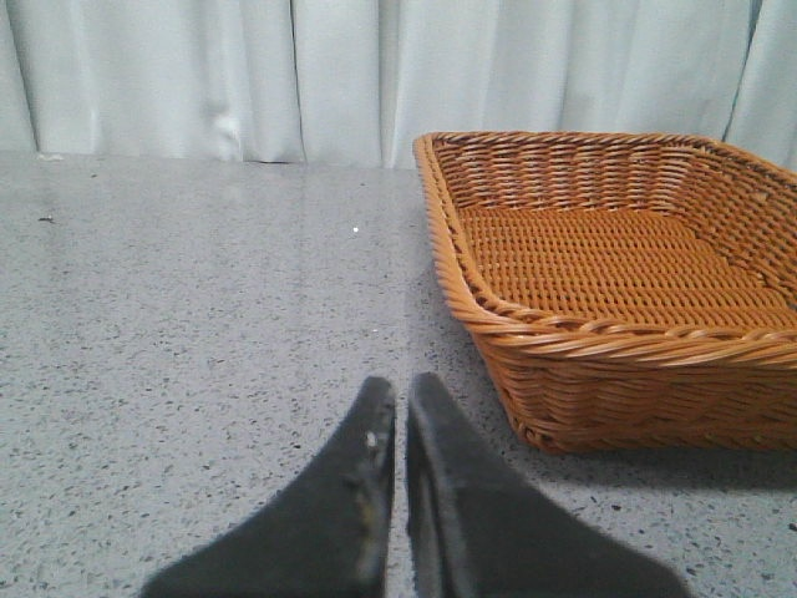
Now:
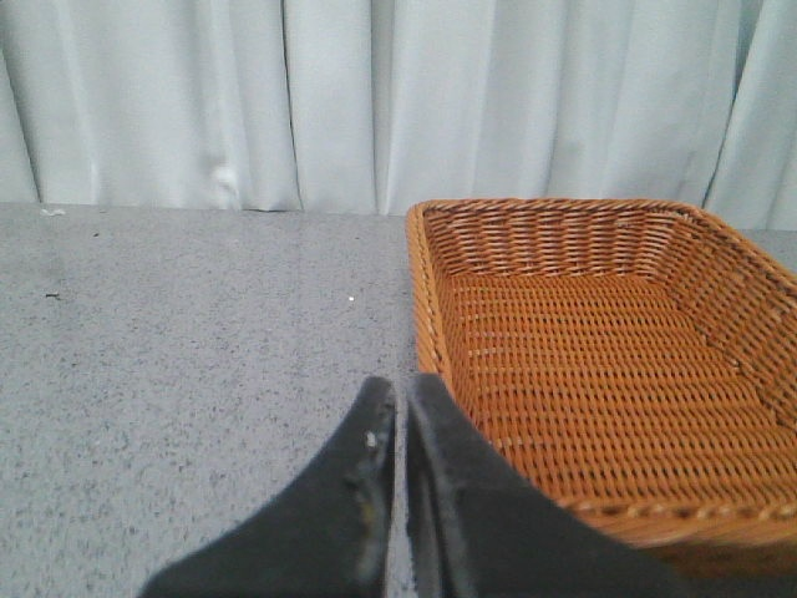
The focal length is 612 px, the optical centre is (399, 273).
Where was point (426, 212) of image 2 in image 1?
[435, 141]
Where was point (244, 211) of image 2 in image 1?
[246, 162]
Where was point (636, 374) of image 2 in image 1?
[656, 284]
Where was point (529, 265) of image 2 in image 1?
[541, 200]
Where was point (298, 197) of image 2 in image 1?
[301, 148]
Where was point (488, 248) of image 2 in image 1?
[499, 182]
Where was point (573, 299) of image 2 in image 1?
[588, 227]
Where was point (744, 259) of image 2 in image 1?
[766, 178]
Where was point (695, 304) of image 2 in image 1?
[715, 230]
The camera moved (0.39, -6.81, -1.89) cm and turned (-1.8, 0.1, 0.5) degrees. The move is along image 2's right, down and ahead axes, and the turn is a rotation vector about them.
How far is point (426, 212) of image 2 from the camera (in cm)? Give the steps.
In image 1: (435, 141)
Lens distortion: small
With the camera's turn undone = (435, 141) rotated by (1.8, -0.1, -0.5) degrees = (433, 120)
Shift in y = 120 - 212 = -92 px
Pixels from centre = 120 - 273 = -153 px
Depth = (focal length * move down - pixels from centre * move ahead) / shift = (612 * (-6.81) - (-153) * (-1.89)) / (-92) = (-4167.72 - 289.17) / (-92) = -4456.89 / (-92) = 48.4 cm
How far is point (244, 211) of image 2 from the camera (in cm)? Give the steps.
In image 1: (246, 162)
Lens distortion: small
With the camera's turn undone = (246, 162) rotated by (1.8, -0.1, -0.5) degrees = (243, 143)
Shift in y = 143 - 211 = -68 px
Pixels from centre = 143 - 273 = -130 px
Depth = (focal length * move down - pixels from centre * move ahead) / shift = (612 * (-6.81) - (-130) * (-1.89)) / (-68) = (-4167.72 - 245.7) / (-68) = -4413.42 / (-68) = 64.9 cm
